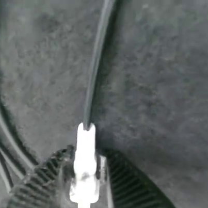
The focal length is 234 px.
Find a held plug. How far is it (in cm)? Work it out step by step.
Pixel: (83, 188)
Edges: (73, 164), (97, 167)
Apparent span = √((97 − 73)² + (167 − 164)²) = 24 px
Real span ≈ 1.2 cm
Distance from the camera = focal length × real span ÷ apparent span = 234 × 1.2 ÷ 24 = 11.7 cm
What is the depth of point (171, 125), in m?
0.096
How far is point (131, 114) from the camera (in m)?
0.098
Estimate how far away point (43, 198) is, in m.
0.092
